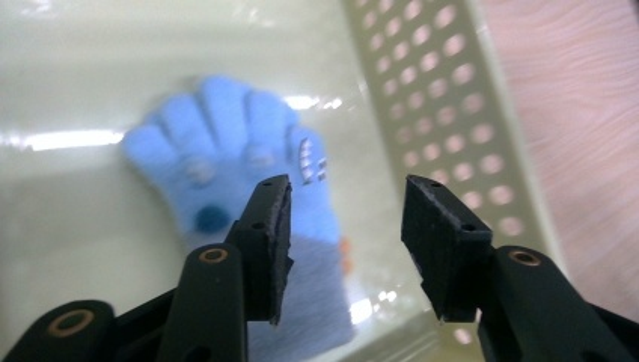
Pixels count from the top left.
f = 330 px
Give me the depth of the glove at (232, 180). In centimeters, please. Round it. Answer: About 14 centimeters.
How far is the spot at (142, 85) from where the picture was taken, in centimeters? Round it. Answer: About 16 centimeters.
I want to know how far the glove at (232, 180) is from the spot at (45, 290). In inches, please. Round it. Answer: About 3 inches.
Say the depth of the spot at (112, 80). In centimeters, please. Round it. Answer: About 15 centimeters.
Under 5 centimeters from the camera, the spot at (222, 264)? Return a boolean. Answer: False
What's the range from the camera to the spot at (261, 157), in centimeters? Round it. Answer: About 15 centimeters.
